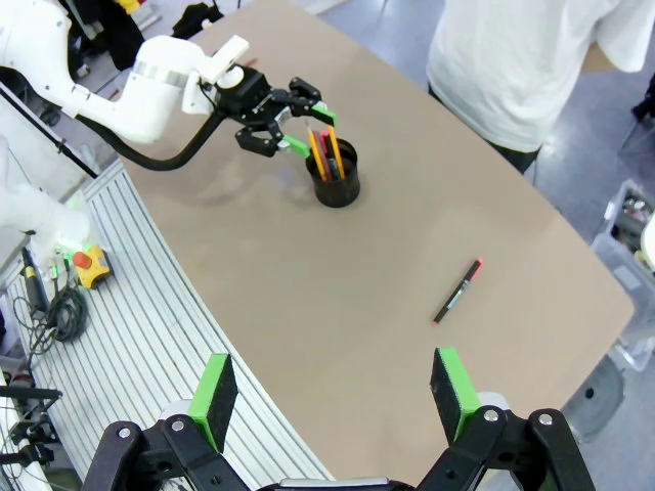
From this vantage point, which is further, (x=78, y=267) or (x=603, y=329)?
(x=78, y=267)

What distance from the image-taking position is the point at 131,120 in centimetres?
49.4

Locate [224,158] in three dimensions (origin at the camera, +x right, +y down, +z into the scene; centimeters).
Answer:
(-21.2, -19.7, 71.8)

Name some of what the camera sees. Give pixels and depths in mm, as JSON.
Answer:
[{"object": "yellow-orange pencil", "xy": [336, 152], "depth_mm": 588}]

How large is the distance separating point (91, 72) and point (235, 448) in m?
2.964

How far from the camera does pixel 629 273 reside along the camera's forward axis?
4.252 ft

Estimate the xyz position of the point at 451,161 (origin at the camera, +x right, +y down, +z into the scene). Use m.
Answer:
(0.230, -0.176, 0.656)

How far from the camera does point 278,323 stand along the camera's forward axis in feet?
1.983

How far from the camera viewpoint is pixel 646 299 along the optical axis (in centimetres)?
129.3

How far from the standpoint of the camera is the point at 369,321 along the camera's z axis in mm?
588

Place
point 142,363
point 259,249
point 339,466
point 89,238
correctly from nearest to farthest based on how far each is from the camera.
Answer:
point 339,466, point 259,249, point 142,363, point 89,238

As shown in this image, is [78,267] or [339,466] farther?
[78,267]

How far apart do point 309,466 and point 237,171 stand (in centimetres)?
59.7

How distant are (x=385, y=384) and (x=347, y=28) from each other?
2244 millimetres

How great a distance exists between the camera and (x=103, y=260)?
2.673 feet

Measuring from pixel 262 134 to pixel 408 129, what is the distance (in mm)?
295

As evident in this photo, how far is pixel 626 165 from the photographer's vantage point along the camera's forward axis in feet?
5.089

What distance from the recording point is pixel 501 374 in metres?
0.534
